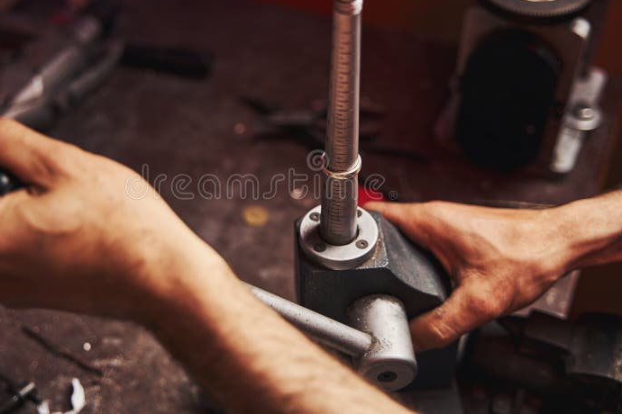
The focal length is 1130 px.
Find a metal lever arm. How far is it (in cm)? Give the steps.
Pixel: (356, 343)
Opposite edges: (248, 285), (416, 361)
Size in pixels = sqrt((416 - 248)**2 + (361 - 285)**2) = 184 px
Actual size ~ 9.7 cm
Depth = focal length * actual size / size in pixels = 1130 * 9.7 / 184 = 59.6 cm
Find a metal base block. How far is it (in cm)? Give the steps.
Pixel: (383, 279)
Opposite edges: (295, 236), (455, 344)
Size in pixels = sqrt((455 - 295)**2 + (344 - 236)**2) = 193 px
Actual size ~ 10.8 cm
Depth = focal length * actual size / size in pixels = 1130 * 10.8 / 193 = 63.2 cm
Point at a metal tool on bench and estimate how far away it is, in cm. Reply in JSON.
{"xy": [358, 248], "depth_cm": 62.1}
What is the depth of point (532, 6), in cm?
79.2
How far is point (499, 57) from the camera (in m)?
0.811
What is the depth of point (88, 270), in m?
0.594
